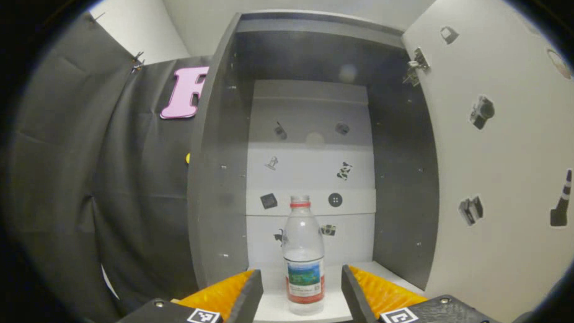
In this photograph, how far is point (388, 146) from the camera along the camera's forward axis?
0.492 metres

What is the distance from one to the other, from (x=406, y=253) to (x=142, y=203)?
3.092ft

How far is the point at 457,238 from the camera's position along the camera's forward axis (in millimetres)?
198

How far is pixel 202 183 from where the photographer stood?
9.84 inches

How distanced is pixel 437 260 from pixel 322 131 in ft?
1.692

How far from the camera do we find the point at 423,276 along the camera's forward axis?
0.262 metres

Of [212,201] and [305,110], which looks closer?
[212,201]

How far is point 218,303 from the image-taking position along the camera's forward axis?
85 mm

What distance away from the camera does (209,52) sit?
91.92 inches

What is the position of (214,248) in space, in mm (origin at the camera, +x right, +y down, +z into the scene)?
(-116, 150, 261)

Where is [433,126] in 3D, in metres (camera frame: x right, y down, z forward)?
(0.278, -0.082, 0.293)

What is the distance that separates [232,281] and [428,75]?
1.546ft

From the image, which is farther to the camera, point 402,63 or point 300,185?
point 300,185

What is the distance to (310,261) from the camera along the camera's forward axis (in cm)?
25.9

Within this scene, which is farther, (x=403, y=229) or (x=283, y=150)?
(x=283, y=150)

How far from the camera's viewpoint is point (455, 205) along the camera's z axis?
0.725ft

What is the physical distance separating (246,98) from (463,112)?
521 millimetres

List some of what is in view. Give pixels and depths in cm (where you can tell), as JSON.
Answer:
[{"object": "clear plastic bottle", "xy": [304, 255]}, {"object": "cabinet door", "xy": [501, 155]}, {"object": "open cabinet", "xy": [309, 149], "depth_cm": 59.2}]
